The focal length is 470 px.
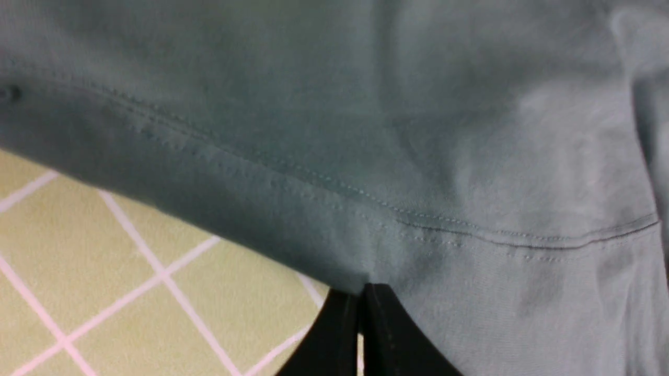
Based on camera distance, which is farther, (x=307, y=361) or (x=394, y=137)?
(x=394, y=137)

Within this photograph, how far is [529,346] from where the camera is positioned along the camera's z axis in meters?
0.205

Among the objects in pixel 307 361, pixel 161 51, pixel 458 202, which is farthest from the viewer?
pixel 458 202

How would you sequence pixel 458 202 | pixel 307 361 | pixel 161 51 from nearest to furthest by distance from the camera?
pixel 307 361 < pixel 161 51 < pixel 458 202

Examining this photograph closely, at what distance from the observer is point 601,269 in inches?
8.36

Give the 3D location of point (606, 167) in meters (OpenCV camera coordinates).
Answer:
(0.115, -0.013, 0.209)

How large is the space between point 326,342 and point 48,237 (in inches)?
5.20

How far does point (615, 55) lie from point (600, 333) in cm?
12.2

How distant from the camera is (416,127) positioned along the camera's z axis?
0.588 feet

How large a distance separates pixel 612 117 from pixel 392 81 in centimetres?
10.1

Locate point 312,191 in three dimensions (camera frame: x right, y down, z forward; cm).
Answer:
(-1.1, -0.2, 16.8)

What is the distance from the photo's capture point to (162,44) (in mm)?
154

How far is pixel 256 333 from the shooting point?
184mm

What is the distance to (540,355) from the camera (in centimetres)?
20.8

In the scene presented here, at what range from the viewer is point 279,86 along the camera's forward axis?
16.4 centimetres

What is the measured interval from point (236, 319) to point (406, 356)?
115 mm

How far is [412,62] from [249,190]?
7.6cm

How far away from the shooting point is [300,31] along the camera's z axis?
6.47 inches

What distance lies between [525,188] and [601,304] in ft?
0.226

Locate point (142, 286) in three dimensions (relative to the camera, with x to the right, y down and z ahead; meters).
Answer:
(-0.073, 0.033, 0.173)

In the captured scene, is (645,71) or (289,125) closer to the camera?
(289,125)

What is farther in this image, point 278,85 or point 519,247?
point 519,247

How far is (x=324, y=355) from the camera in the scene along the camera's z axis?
0.268 ft
